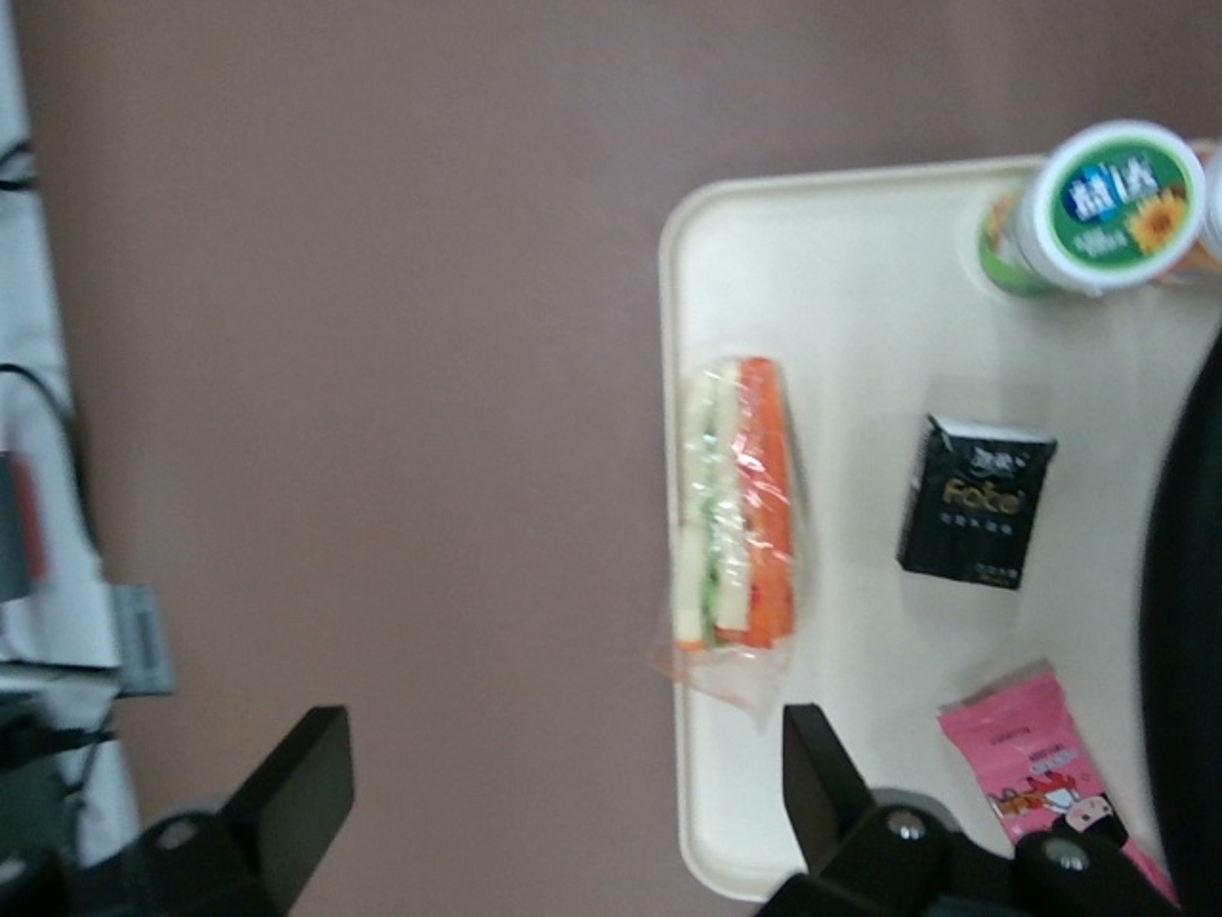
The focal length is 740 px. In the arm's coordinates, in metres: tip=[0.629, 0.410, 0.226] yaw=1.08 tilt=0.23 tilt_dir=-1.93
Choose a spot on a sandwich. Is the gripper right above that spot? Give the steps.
Sandwich: pixel (736, 516)
Going straight down, the gripper lands at: (704, 492)
Error right in the image: about 0.017 m
Error up in the image: about -0.010 m
Image right, in the arm's axes = (cos(yaw), sin(yaw)) = (cos(1.08), sin(1.08)) = (0.471, 0.882)
Image up, in the arm's axes = (-sin(yaw), cos(yaw)) = (-0.882, 0.471)
Move = error right * image right + error up * image up = 0.017 * (0.471, 0.882) + (-0.010) * (-0.882, 0.471) = (0.017, 0.010) m
New position = tip + move = (0.629, 0.410) + (0.017, 0.010) = (0.646, 0.420) m
Distance to move = sqrt(0.017^2 + 0.010^2) = 0.01972 m
Lined up (within 0.02 m)? 0.01972 < 0.02, so yes
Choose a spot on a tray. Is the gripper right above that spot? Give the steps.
Tray: pixel (860, 247)
Going straight down, the gripper lands at: (704, 492)
Error right in the image: about 0.073 m
Error up in the image: about 0.120 m
Image right, in the arm's axes = (cos(yaw), sin(yaw)) = (cos(1.08), sin(1.08)) = (0.471, 0.882)
Image up, in the arm's axes = (-sin(yaw), cos(yaw)) = (-0.882, 0.471)
Move = error right * image right + error up * image up = 0.073 * (0.471, 0.882) + 0.120 * (-0.882, 0.471) = (-0.071, 0.121) m
New position = tip + move = (0.629, 0.410) + (-0.071, 0.121) = (0.558, 0.531) m
Distance to move = sqrt((-0.071)^2 + 0.121^2) = 0.140 m
Lined up (within 0.02 m)? 0.140 >= 0.02, so no
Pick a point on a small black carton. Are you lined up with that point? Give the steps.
Small black carton: pixel (978, 501)
Going straight down, the gripper lands at: (704, 492)
Error right in the image: about 0.126 m
Error up in the image: about 0.004 m
Image right, in the arm's axes = (cos(yaw), sin(yaw)) = (cos(1.08), sin(1.08)) = (0.471, 0.882)
Image up, in the arm's axes = (-sin(yaw), cos(yaw)) = (-0.882, 0.471)
Move = error right * image right + error up * image up = 0.126 * (0.471, 0.882) + 0.004 * (-0.882, 0.471) = (0.056, 0.113) m
New position = tip + move = (0.629, 0.410) + (0.056, 0.113) = (0.685, 0.523) m
Distance to move = sqrt(0.056^2 + 0.113^2) = 0.126 m
Lined up (within 0.02 m)? 0.126 >= 0.02, so no
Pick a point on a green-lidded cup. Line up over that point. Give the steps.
Green-lidded cup: pixel (1091, 205)
Going straight down, the gripper lands at: (704, 492)
Error right in the image: about 0.145 m
Error up in the image: about 0.122 m
Image right, in the arm's axes = (cos(yaw), sin(yaw)) = (cos(1.08), sin(1.08)) = (0.471, 0.882)
Image up, in the arm's axes = (-sin(yaw), cos(yaw)) = (-0.882, 0.471)
Move = error right * image right + error up * image up = 0.145 * (0.471, 0.882) + 0.122 * (-0.882, 0.471) = (-0.039, 0.185) m
New position = tip + move = (0.629, 0.410) + (-0.039, 0.185) = (0.590, 0.595) m
Distance to move = sqrt((-0.039)^2 + 0.185^2) = 0.189 m
Already lined up (within 0.02 m)? 0.189 >= 0.02, so no
